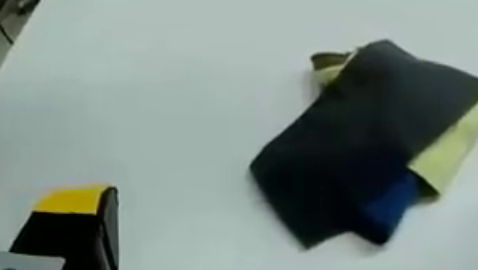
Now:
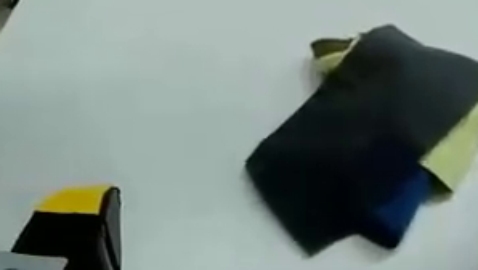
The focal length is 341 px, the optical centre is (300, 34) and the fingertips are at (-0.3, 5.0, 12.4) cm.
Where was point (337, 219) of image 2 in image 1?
[333, 218]
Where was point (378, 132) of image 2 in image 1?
[370, 138]
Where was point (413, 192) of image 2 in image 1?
[400, 194]
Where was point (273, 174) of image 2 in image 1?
[275, 176]
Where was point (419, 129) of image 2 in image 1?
[408, 136]
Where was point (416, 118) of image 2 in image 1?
[405, 125]
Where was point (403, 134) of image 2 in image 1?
[393, 140]
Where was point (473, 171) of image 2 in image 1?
[461, 174]
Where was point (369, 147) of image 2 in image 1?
[361, 152]
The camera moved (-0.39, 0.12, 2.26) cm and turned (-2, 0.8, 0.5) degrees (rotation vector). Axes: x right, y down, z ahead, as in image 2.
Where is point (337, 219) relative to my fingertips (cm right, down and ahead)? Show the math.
Match in image 1: (333, 218)
Lens distortion: large, but it mostly cancels out here
Without the rotation = (333, 218) rotated by (2, -0.8, -0.5) degrees = (329, 202)
Shift in y = 202 - 219 = -17 px
Pixels from centre = 202 - 34 = 168 px
Depth = (focal length · move down - pixels from centre · move ahead) / shift = (341 · 0.12 - 168 · 2.26) / (-17) = (40.92 - 379.68) / (-17) = -338.76 / (-17) = 19.9 cm
Right of the camera ≈ 2.4 cm
Down from the camera ≈ 12.0 cm
Offset = (right, down, depth) - fingertips = (2.4, 12.0, 19.9) - (-0.3, 5.0, 12.4) = (2.7, 7.0, 7.5) cm
Between the fingers? no
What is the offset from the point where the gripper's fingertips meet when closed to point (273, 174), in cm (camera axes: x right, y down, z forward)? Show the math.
Match in image 1: (275, 176)
Lens distortion: small
Without the rotation = (275, 176) rotated by (2, -0.8, -0.5) degrees = (272, 163)
Shift in y = 163 - 174 = -11 px
Pixels from centre = 163 - 34 = 129 px
Depth = (focal length · move down - pixels from centre · move ahead) / shift = (341 · 0.12 - 129 · 2.26) / (-11) = (40.92 - 291.54) / (-11) = -250.62 / (-11) = 22.8 cm
Right of the camera ≈ -1.9 cm
Down from the camera ≈ 9.9 cm
Offset = (right, down, depth) - fingertips = (-1.9, 9.9, 22.8) - (-0.3, 5.0, 12.4) = (-1.6, 4.9, 10.4) cm
Between the fingers? no
